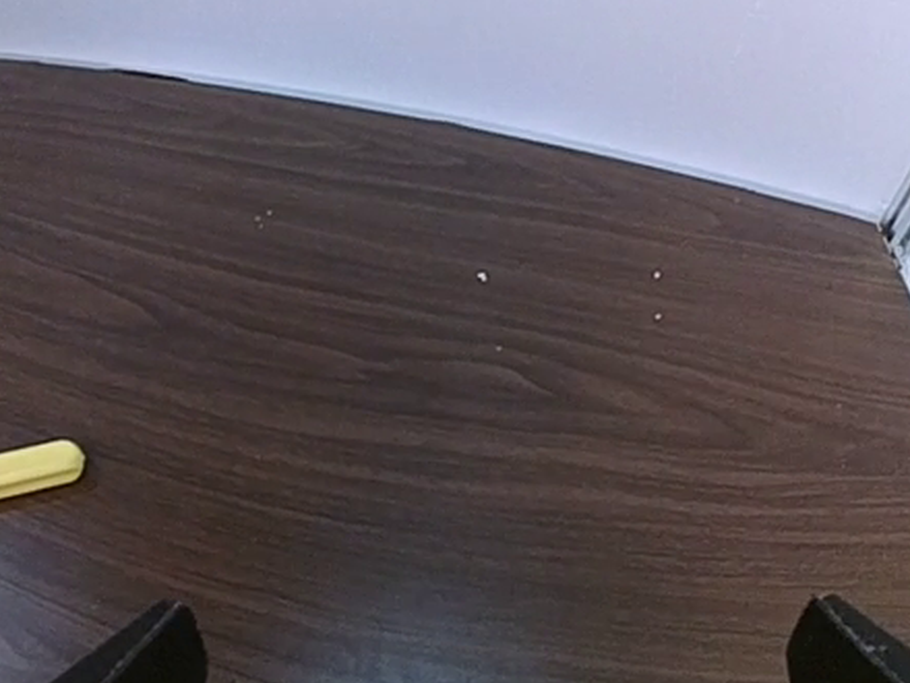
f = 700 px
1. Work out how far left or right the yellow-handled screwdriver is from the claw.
left: 0.192 metres
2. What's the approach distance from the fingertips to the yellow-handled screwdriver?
0.136 metres
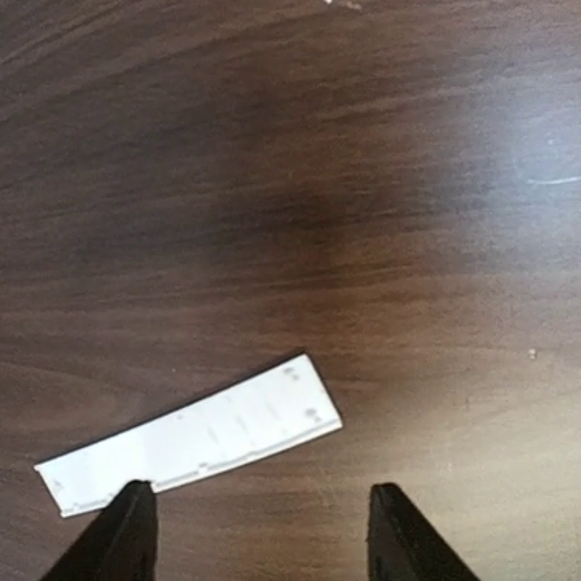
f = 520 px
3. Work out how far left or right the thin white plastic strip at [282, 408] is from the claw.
right: 0.007 metres
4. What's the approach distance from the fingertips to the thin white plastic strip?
0.076 metres
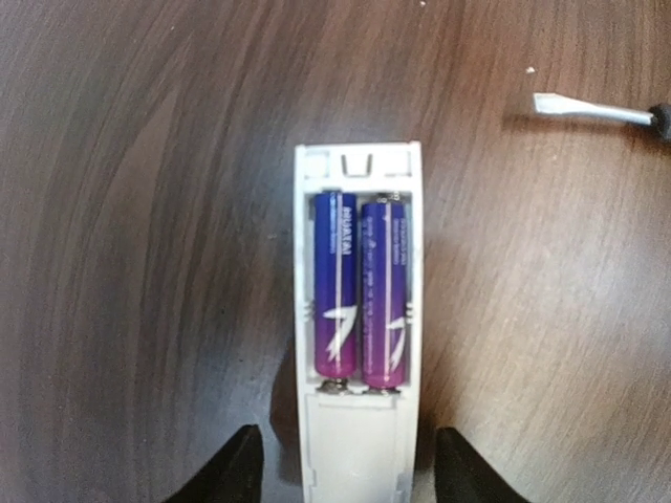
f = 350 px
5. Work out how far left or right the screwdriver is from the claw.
right: 0.056 metres
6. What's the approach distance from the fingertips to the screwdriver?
0.030 metres
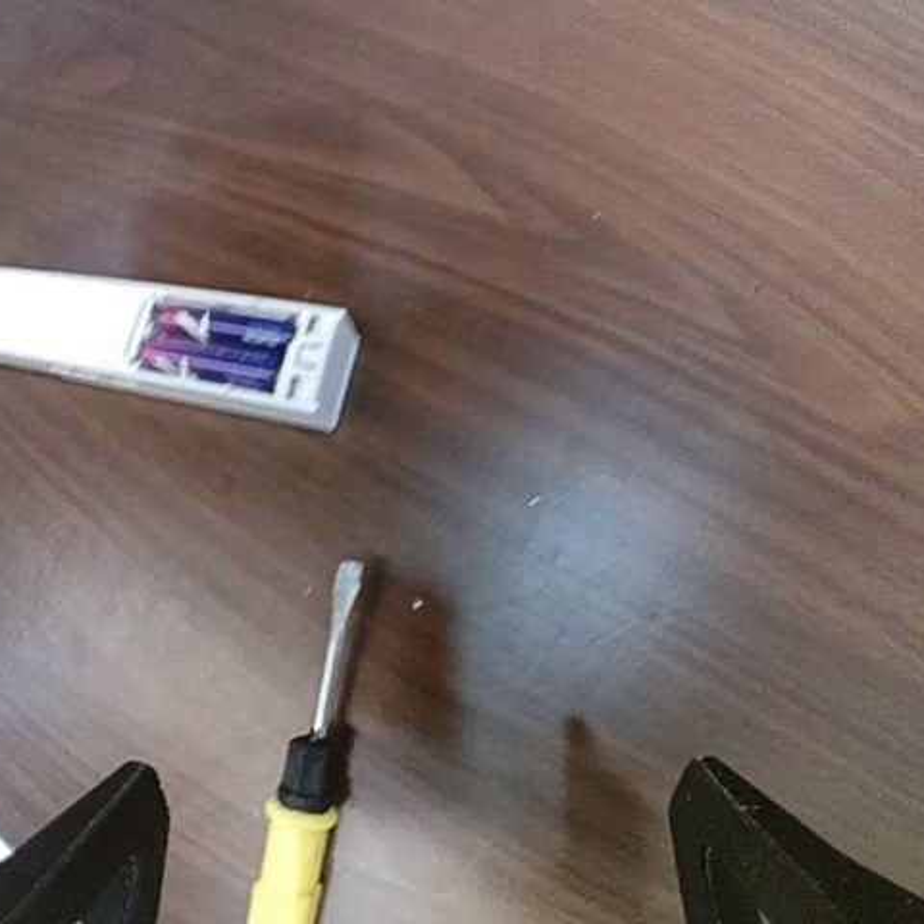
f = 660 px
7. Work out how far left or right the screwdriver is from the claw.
left: 0.029 metres
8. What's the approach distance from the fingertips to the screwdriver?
0.039 metres
